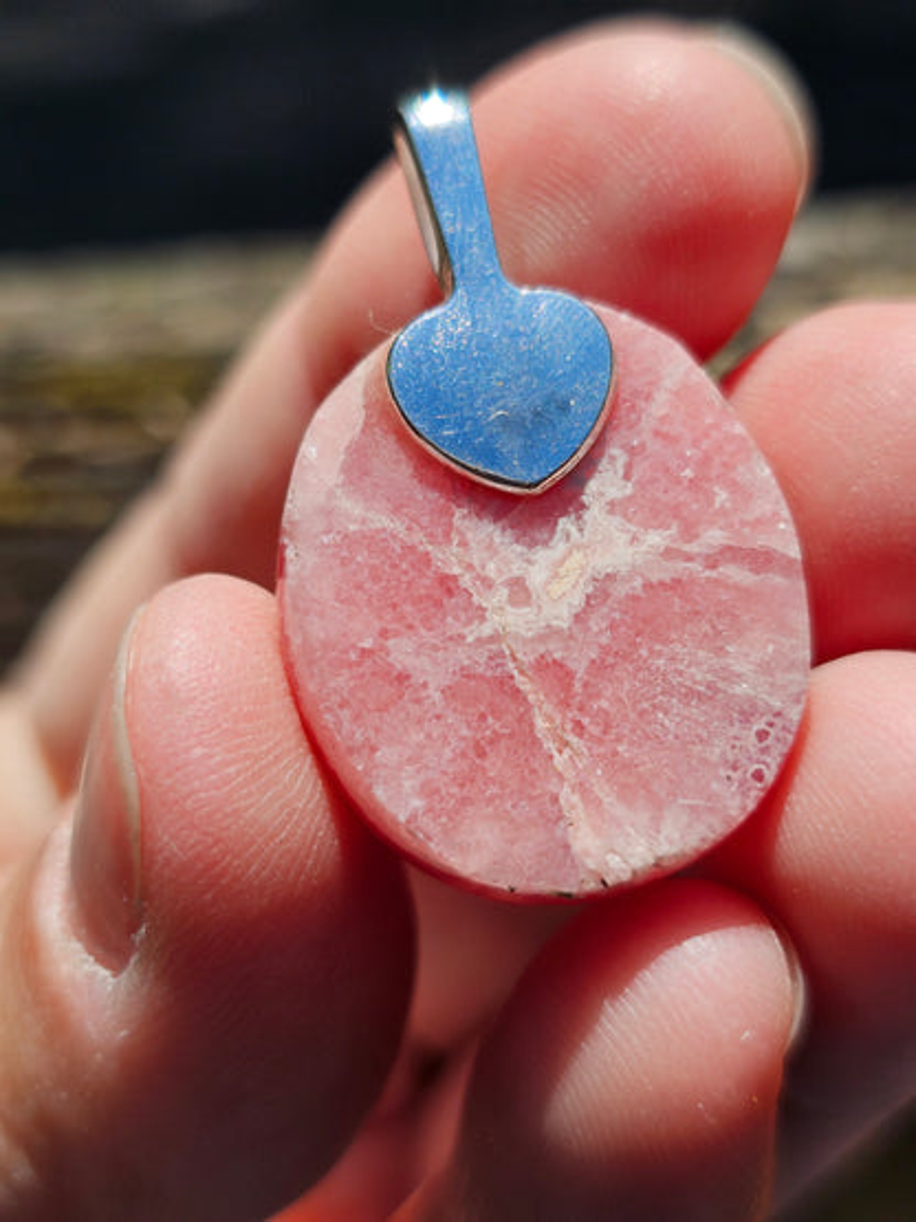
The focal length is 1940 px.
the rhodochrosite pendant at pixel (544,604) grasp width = 2.7 cm
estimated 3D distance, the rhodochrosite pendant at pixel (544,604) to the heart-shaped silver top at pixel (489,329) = 1.6 cm
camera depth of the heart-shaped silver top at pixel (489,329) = 10.7 cm
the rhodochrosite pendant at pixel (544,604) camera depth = 10.3 cm
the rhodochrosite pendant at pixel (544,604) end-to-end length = 4.3 cm
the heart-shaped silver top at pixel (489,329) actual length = 2.3 cm
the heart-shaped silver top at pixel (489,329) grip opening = 1.1 cm
